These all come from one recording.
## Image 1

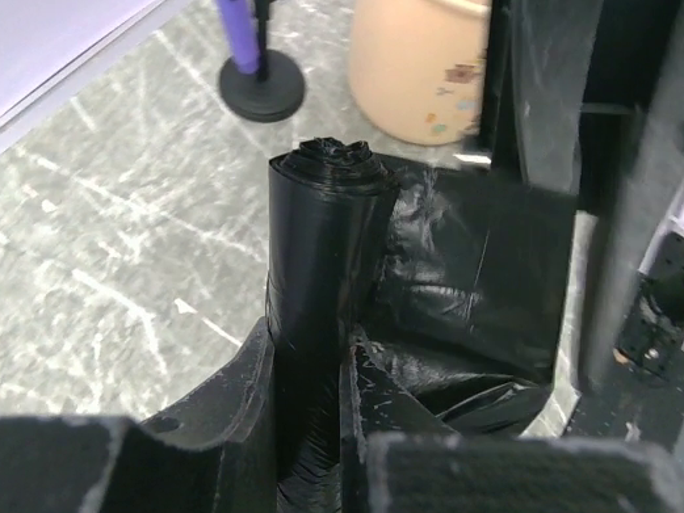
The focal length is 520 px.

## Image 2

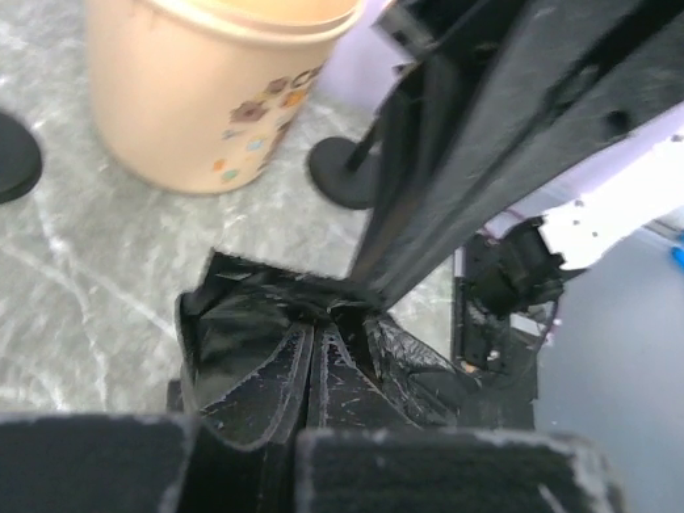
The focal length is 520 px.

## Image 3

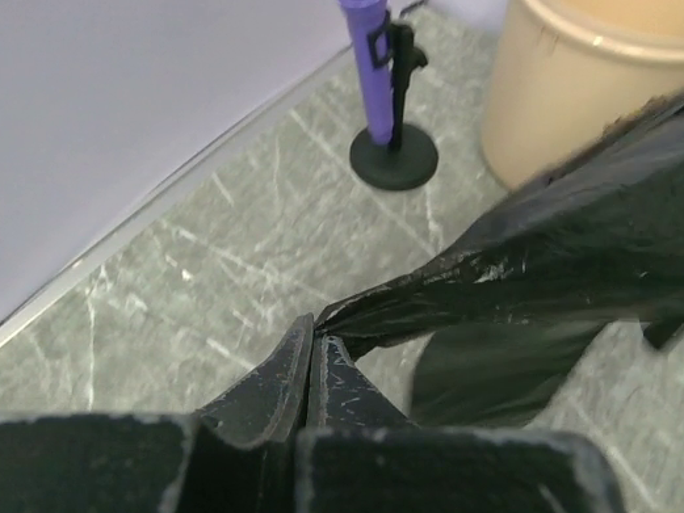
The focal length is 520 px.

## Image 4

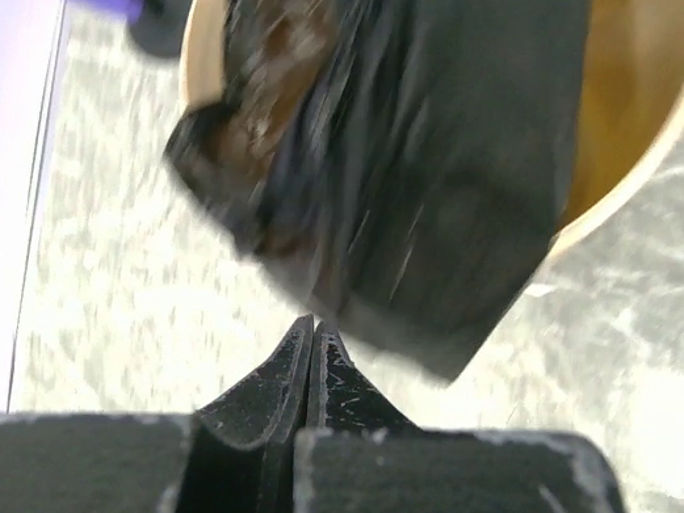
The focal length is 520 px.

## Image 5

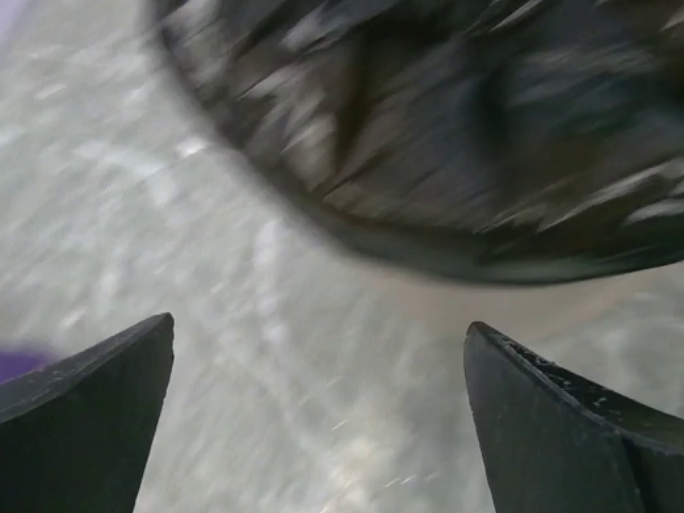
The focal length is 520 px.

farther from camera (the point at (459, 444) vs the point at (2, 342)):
the point at (2, 342)
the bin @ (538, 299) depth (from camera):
345 mm
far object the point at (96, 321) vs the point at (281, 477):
the point at (96, 321)
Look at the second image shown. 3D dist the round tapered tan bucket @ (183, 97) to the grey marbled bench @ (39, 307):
222 mm
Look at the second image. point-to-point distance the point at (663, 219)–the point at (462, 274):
543 mm
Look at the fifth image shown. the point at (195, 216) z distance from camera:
432 mm
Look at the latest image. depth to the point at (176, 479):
363 mm
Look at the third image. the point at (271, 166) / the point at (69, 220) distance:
250 mm
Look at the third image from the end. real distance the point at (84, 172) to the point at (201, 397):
284 mm
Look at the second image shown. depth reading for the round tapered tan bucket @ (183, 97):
429 mm
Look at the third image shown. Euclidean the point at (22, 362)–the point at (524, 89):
594 mm
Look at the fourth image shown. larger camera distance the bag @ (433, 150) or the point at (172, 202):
the point at (172, 202)
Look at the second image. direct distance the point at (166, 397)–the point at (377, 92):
521 mm
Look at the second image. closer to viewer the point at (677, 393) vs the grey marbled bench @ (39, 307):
the grey marbled bench @ (39, 307)
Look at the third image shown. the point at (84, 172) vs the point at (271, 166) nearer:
the point at (84, 172)
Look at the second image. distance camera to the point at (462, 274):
671 mm
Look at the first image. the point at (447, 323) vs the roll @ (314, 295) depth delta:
35 mm
